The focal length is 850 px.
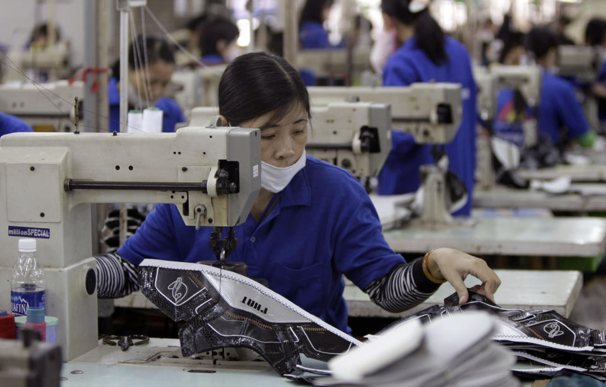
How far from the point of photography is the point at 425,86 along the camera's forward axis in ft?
10.9

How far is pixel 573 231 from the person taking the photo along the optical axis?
3328mm

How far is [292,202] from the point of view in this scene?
2.00 meters

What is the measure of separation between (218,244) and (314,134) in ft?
3.97

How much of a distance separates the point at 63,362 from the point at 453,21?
10.5 m

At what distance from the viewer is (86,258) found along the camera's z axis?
184 centimetres

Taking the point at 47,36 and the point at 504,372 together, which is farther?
the point at 47,36

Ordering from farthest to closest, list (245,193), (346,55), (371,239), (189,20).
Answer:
(189,20), (346,55), (371,239), (245,193)

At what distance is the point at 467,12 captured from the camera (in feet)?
34.0

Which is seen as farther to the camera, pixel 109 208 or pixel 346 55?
pixel 346 55

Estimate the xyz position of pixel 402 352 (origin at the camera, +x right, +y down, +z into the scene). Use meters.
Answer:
(0.12, 0.19, 1.01)

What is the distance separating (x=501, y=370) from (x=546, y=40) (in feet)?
18.6

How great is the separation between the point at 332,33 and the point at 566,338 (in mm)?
8920

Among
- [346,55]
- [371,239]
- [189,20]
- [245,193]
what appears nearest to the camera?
[245,193]

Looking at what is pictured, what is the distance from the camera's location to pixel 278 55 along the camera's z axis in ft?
6.80

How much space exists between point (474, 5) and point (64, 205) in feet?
34.7

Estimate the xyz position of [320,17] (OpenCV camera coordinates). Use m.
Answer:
(0.17, -1.66, 7.99)

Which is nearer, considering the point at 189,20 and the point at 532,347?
the point at 532,347

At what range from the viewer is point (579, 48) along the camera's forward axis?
724 centimetres

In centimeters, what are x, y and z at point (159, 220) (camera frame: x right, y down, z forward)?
(-35, 7, 206)

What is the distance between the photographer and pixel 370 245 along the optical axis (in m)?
1.99

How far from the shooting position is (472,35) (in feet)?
37.4

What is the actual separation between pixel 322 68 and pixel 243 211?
18.3 ft
